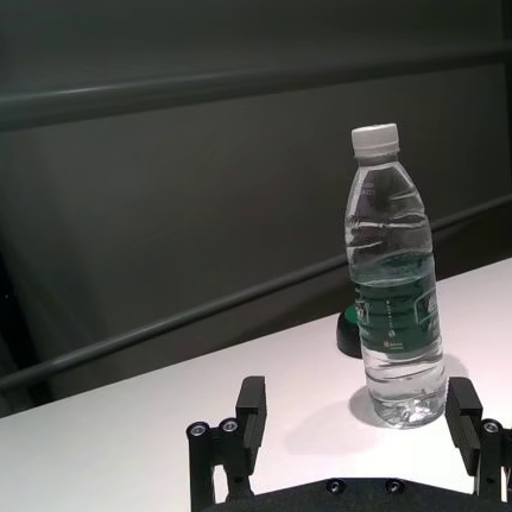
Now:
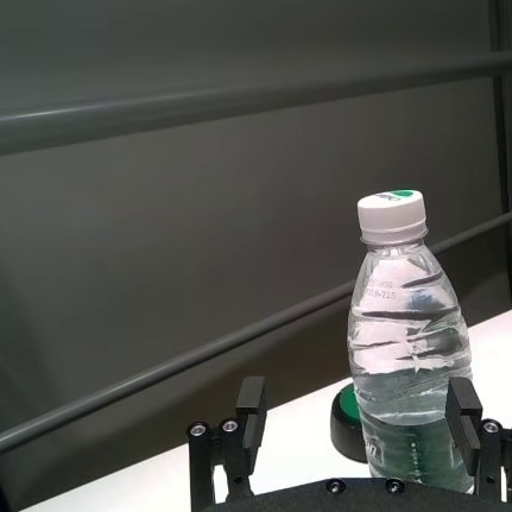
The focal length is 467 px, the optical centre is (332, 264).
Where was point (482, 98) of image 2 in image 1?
[494, 85]
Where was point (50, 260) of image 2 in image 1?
[102, 217]
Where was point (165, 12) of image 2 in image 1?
[204, 3]
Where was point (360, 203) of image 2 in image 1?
[353, 131]
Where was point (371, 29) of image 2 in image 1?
[388, 19]
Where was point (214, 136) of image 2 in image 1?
[244, 113]
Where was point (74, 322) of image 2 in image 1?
[120, 272]
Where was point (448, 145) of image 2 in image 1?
[459, 129]
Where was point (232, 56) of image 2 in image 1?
[261, 42]
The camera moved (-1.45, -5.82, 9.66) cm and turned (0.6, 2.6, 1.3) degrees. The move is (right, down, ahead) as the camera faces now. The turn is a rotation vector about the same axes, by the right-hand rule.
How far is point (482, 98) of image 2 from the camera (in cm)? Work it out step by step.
Match in image 1: (494, 85)
Lens distortion: small
With the camera's turn undone = (494, 85) rotated by (-0.6, -2.6, -1.3) degrees = (466, 90)
Disparity in x = 466 - 482 = -16 px
Pixels from centre = 466 - 332 = 134 px
Depth = (focal length · move right - pixels from centre · move ahead) / disparity = (467 · (-1.45) - 134 · 9.66) / (-16) = (-677.15 - 1294.44) / (-16) = -1971.59 / (-16) = 123.2 cm
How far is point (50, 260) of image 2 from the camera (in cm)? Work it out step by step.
Match in image 1: (102, 217)
Lens distortion: small
With the camera's turn undone = (102, 217) rotated by (-0.6, -2.6, -1.3) degrees = (74, 226)
Disparity in y = 226 - 260 = -34 px
Pixels from centre = 226 - 264 = -38 px
Depth = (focal length · move down - pixels from centre · move ahead) / disparity = (467 · (-5.82) - (-38) · 9.66) / (-34) = (-2717.94 - (-367.08)) / (-34) = -2350.86 / (-34) = 69.1 cm
